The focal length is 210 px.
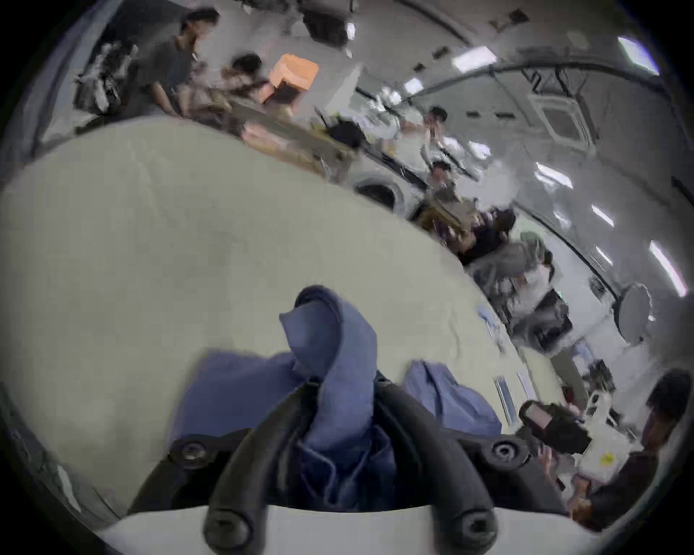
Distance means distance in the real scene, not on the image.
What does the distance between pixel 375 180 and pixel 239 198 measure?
3.676ft

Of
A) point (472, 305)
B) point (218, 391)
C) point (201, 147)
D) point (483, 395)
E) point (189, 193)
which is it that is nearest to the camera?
point (218, 391)

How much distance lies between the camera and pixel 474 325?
0.608 meters

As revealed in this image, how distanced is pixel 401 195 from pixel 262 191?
115.2cm

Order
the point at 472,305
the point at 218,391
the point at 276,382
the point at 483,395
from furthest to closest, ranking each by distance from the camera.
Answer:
1. the point at 472,305
2. the point at 483,395
3. the point at 276,382
4. the point at 218,391

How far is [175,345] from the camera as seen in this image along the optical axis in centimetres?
14.4

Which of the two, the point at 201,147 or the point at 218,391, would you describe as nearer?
the point at 218,391

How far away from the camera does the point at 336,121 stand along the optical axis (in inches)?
40.02

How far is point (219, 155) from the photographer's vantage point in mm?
475

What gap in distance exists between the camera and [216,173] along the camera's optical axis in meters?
0.393

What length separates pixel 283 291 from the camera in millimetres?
278

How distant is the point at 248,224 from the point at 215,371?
0.262 metres

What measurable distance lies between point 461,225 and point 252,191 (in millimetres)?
1637

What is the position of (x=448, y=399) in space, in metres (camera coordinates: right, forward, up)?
(0.166, 0.276, -0.200)

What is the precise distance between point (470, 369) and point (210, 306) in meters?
0.530

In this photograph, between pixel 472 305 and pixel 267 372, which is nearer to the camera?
pixel 267 372

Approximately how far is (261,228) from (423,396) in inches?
15.35

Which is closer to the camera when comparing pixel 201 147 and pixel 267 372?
pixel 267 372

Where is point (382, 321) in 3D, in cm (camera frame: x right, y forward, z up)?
(6.3, 35.7, -7.6)

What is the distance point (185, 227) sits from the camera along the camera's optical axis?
24.2 cm

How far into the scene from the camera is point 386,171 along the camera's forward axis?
123.8 cm

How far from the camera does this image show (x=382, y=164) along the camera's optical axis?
1.208m

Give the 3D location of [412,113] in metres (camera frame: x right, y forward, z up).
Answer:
(0.672, 1.622, 1.711)
